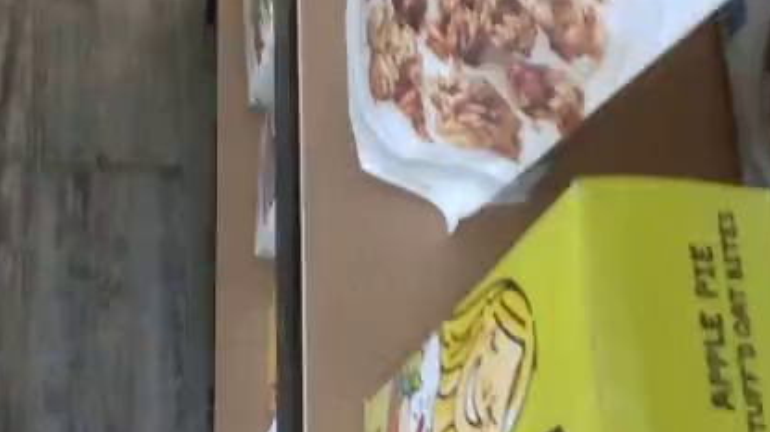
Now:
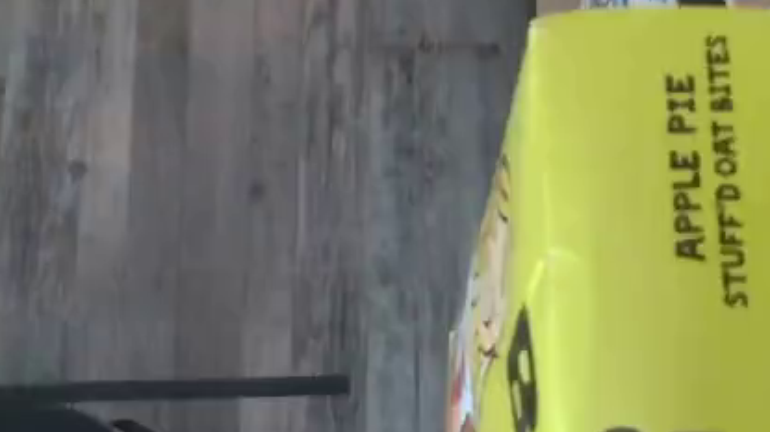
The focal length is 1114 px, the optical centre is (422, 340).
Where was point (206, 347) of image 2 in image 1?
out of view
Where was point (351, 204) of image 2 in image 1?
[17, 327]
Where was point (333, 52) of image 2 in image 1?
[0, 167]
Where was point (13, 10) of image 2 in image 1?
out of view
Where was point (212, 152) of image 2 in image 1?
out of view
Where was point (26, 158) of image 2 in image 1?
out of view
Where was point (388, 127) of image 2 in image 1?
[61, 246]
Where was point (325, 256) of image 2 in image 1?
out of view
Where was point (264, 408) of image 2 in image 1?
out of view
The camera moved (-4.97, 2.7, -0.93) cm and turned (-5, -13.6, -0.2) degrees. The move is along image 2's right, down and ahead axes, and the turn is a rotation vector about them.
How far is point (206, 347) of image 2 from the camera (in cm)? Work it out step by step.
Match in image 1: out of view, so can't triangulate
Depth ~ 107.3 cm
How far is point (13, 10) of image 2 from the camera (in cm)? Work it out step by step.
Match in image 1: out of view, so can't triangulate
Depth ~ 116.8 cm
